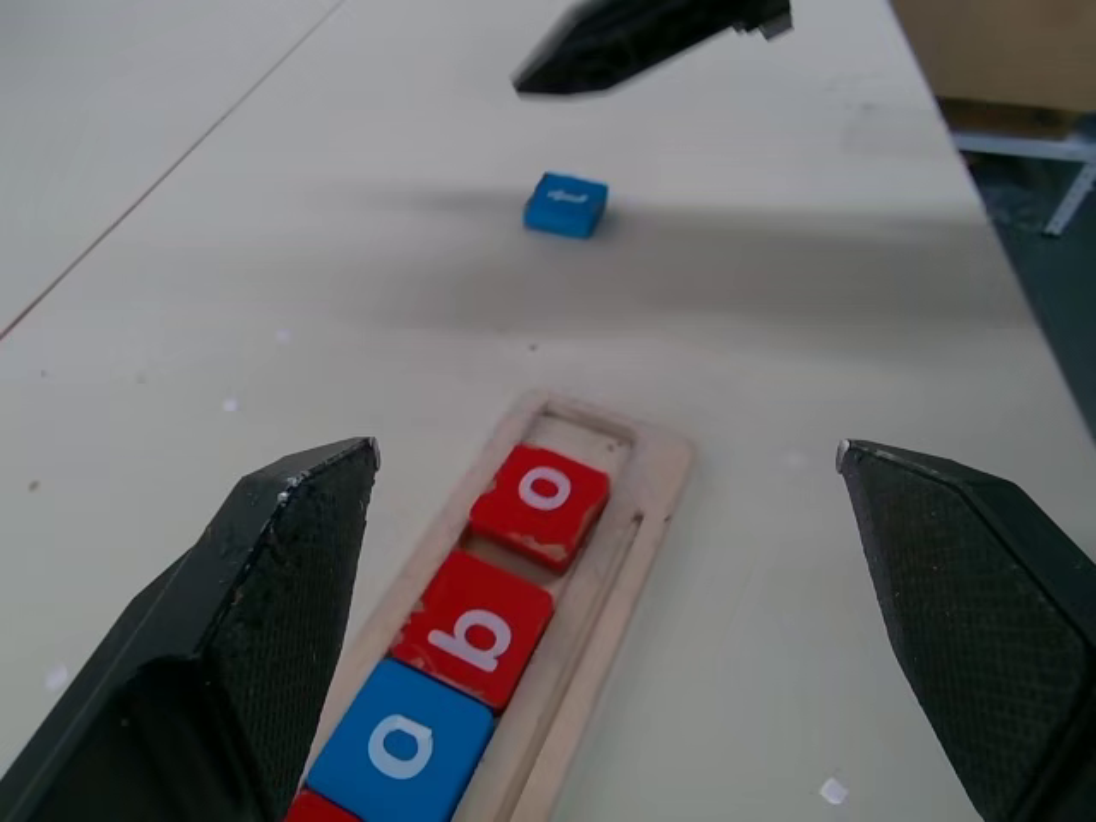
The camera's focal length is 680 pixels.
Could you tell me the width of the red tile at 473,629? 1.2 inches
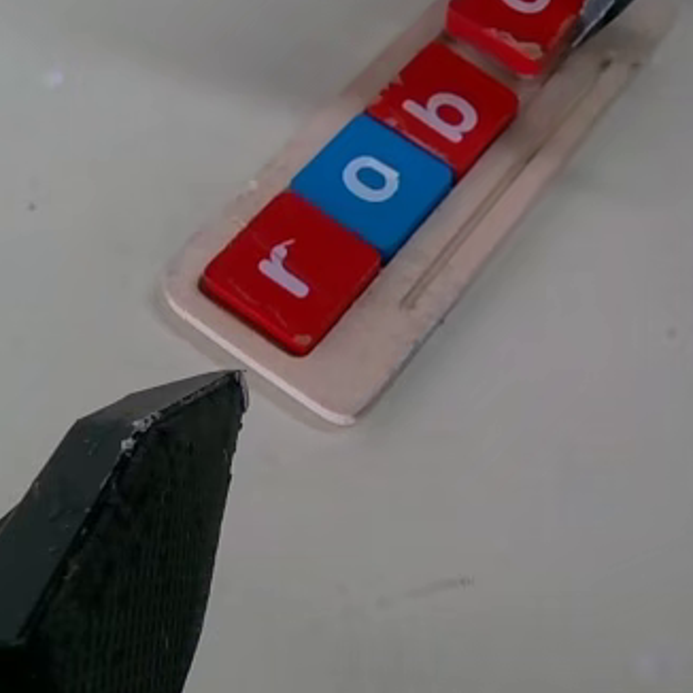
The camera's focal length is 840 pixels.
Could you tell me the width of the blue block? 1.2 inches
